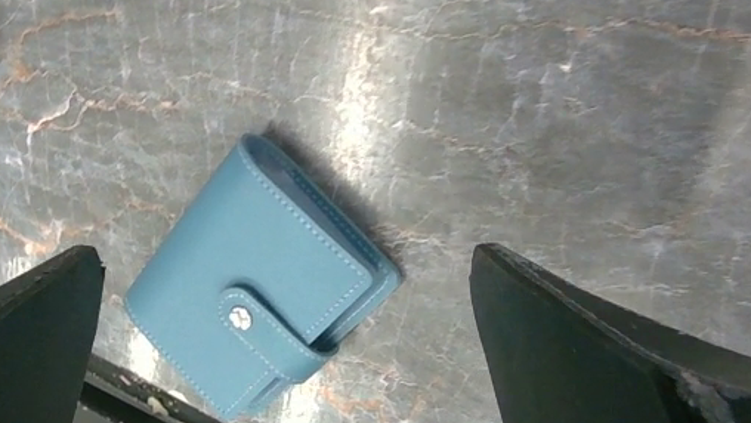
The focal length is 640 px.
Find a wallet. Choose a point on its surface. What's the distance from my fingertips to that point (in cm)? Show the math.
Where the fingertips would meet: pixel (286, 258), depth ~ 14.9 cm
Wallet: pixel (265, 277), depth ~ 24.2 cm
Forward = object depth - fingertip depth = 24.2 - 14.9 = 9.3 cm
Right of the fingertips ~ -0.9 cm
Down from the fingertips ~ 1.8 cm
Straight-line distance = sqrt(forward**2 + right**2 + down**2) = sqrt(9.3**2 + (-0.9)**2 + 1.8**2) = 9.5 cm
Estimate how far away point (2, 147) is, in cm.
32.1
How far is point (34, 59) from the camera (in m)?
0.295
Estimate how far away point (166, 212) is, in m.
0.282
